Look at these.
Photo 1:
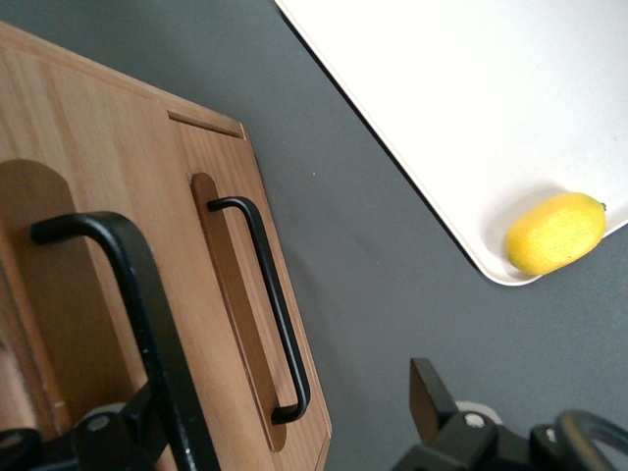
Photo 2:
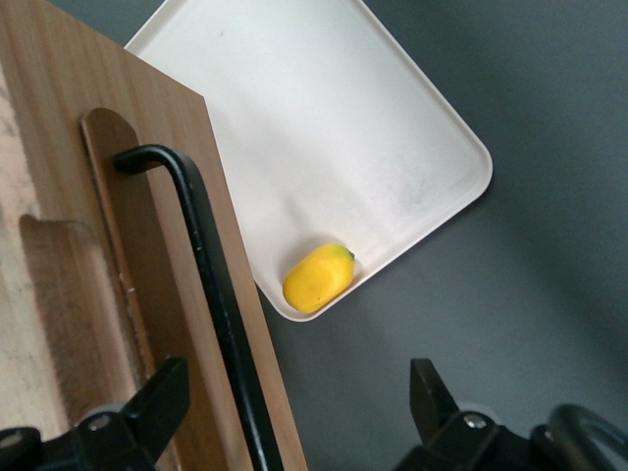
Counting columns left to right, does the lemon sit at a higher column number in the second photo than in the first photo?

no

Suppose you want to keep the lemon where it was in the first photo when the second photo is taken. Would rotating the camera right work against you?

yes

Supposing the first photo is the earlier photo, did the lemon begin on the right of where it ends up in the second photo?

yes

